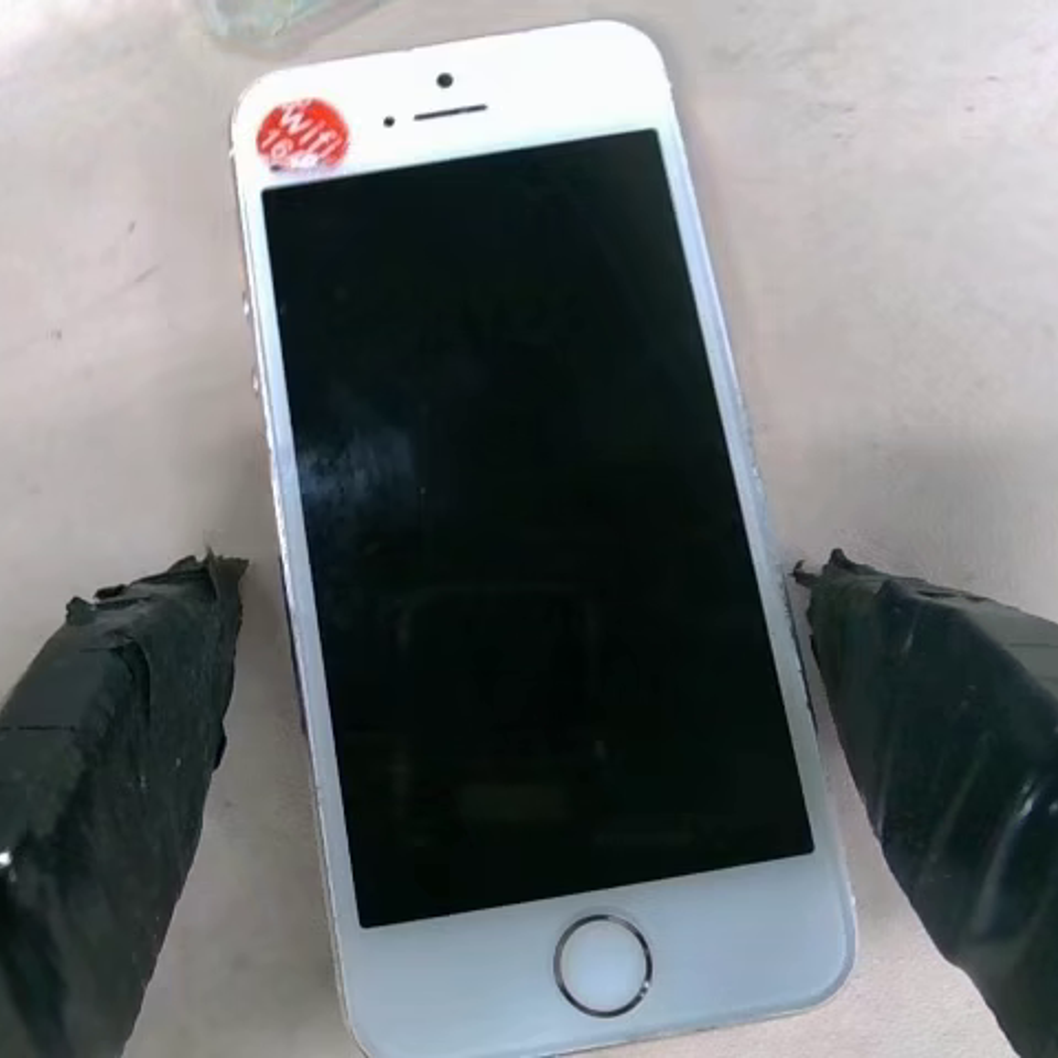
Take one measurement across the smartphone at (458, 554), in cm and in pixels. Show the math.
Physical size: about 5.4 cm
Endpoints: (285, 582), (764, 507)
Size in pixels = sqrt((764 - 285)^2 + (582 - 507)^2) = 485 px
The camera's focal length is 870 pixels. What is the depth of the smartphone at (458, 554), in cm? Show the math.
Distance = focal length * physical size / size in pixels = 870 * 5.4 / 485 = 9.7 cm
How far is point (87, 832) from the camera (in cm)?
6.2
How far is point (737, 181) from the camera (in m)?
0.115
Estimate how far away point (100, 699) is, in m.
0.067
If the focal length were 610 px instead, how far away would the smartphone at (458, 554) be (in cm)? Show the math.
Distance = focal length * physical size / size in pixels = 610 * 5.4 / 485 = 6.8 cm
